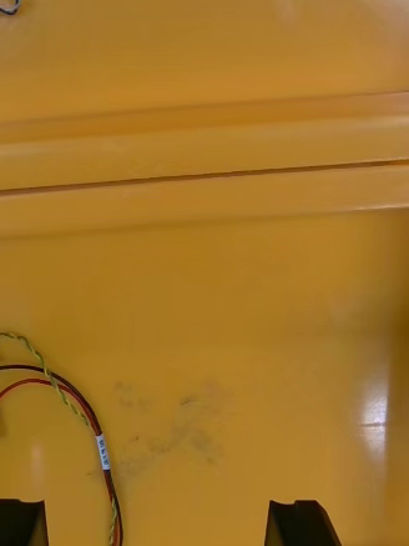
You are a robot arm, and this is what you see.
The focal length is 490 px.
Looking at this photo, would you say the surface at (x=375, y=477) is nearer to the camera than the surface at (x=231, y=58)?
Nope
Would the surface at (x=236, y=246) be more than 60 cm from the camera in this shot?
Nope
Give me the range from the camera to the surface at (x=104, y=65).
20.7 cm
